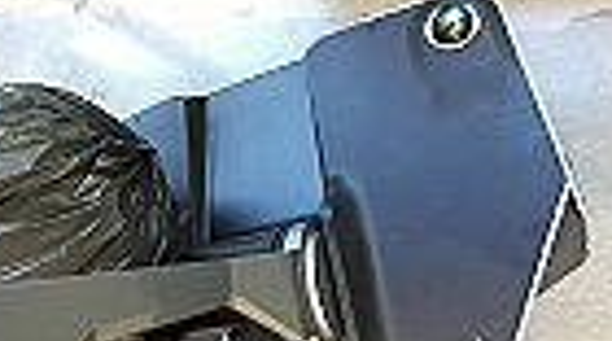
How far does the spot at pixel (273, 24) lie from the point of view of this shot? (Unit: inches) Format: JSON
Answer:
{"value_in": 32.9}
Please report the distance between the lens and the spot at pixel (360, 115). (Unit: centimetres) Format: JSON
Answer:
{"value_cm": 45.8}
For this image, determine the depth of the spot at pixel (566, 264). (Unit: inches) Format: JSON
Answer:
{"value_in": 15.2}
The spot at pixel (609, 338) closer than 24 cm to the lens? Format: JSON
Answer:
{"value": false}
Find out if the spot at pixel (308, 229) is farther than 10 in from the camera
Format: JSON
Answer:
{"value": true}
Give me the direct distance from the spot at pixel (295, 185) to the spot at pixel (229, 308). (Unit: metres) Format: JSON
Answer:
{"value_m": 0.223}
